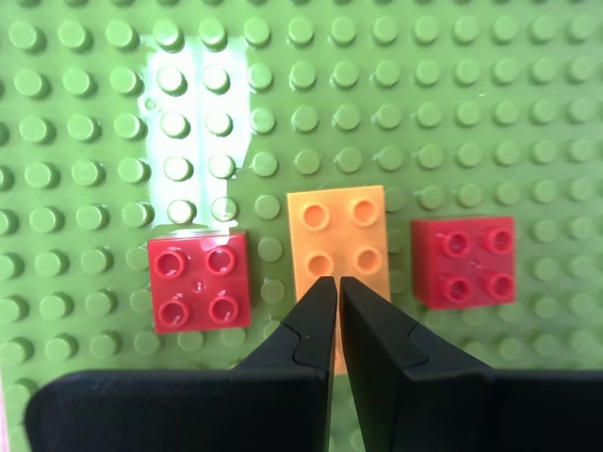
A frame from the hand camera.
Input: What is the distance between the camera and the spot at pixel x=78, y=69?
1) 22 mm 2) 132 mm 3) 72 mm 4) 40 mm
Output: 2) 132 mm
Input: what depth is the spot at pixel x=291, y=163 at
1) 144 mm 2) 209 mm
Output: 1) 144 mm
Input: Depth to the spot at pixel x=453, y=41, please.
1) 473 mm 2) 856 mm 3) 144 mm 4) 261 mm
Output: 3) 144 mm
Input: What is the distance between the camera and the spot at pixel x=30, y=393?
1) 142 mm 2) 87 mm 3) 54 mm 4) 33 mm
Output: 1) 142 mm
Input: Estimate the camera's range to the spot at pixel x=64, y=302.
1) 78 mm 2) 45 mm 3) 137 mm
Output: 3) 137 mm
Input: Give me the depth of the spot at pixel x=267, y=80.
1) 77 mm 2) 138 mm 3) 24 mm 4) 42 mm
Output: 2) 138 mm
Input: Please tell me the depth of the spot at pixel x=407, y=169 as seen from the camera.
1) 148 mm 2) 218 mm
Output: 1) 148 mm
